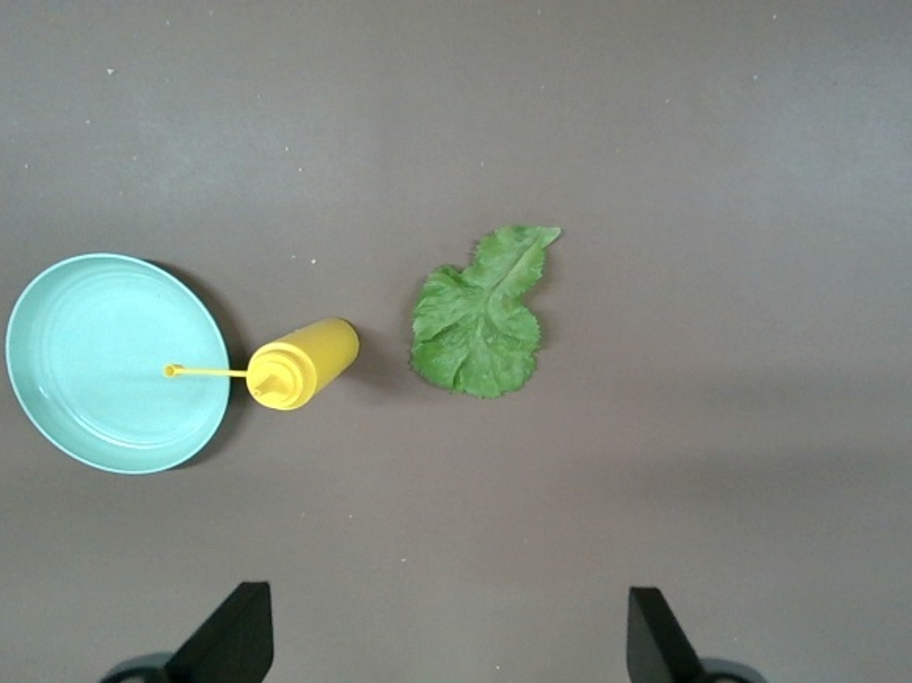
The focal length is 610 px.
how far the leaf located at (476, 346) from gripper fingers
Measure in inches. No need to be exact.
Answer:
15in.
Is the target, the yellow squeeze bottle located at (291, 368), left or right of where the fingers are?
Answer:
Left.
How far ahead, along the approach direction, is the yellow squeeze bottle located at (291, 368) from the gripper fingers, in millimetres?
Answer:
244mm.
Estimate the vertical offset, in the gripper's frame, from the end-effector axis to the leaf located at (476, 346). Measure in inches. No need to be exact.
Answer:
2in up.
